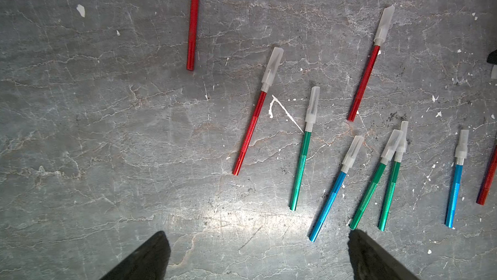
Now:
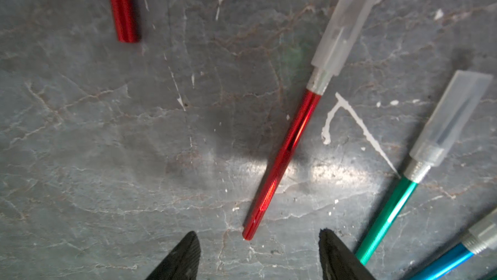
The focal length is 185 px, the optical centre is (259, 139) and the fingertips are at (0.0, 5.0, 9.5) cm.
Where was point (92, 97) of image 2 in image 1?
[163, 93]
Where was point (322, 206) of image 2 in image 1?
[273, 153]
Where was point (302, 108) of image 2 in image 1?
[259, 98]
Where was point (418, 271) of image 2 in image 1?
[329, 196]
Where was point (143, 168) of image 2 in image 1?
[179, 132]
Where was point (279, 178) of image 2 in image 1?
[251, 133]
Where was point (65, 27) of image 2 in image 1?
[160, 63]
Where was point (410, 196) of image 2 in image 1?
[309, 140]
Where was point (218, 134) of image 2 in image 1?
[222, 112]
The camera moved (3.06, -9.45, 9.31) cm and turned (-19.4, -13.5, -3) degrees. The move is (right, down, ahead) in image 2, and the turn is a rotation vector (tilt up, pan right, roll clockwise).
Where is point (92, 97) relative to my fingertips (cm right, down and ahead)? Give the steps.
Same point in image 1: (163, 93)
Lens distortion: small
Corrected for the turn = (163, 93) rotated by (19.4, 13.5, 3) degrees = (208, 21)
Shift in x = 208 - 92 = 116 px
Pixels from centre = 208 - 259 = -51 px
Depth = (focal length · move right - pixels from centre · move ahead) / shift = (185 · 3.06 - (-51) · 9.31) / 116 = (566.1 - (-474.81)) / 116 = 1040.91 / 116 = 9.0 cm
Right of the camera = (x - centre x) · depth / focal length = (92 - 259) · 9.0 / 185 = -8.1 cm
Down from the camera = (y - centre y) · depth / focal length = (97 - 139) · 9.0 / 185 = -2.0 cm
Offset = (right, down, depth) - fingertips = (-8.1, -2.0, 9.0) - (0.0, 5.0, 9.5) = (-8.1, -7.0, -0.5) cm
Would the fingertips close on that exact spot? no
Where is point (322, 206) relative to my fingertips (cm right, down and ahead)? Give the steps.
Same point in image 1: (273, 153)
Lens distortion: small
Corrected for the turn = (273, 153) rotated by (19.4, 13.5, 3) degrees = (321, 90)
Shift in y = 90 - 206 = -116 px
Pixels from centre = 90 - 139 = -49 px
Depth = (focal length · move down - pixels from centre · move ahead) / shift = (185 · (-9.45) - (-49) · 9.31) / (-116) = (-1748.25 - (-456.19)) / (-116) = -1292.06 / (-116) = 11.1 cm
Right of the camera ≈ 3.8 cm
Down from the camera ≈ 3.8 cm
Offset = (right, down, depth) - fingertips = (3.8, 3.8, 11.1) - (0.0, 5.0, 9.5) = (3.8, -1.2, 1.6) cm
Would the fingertips close on that exact spot? no
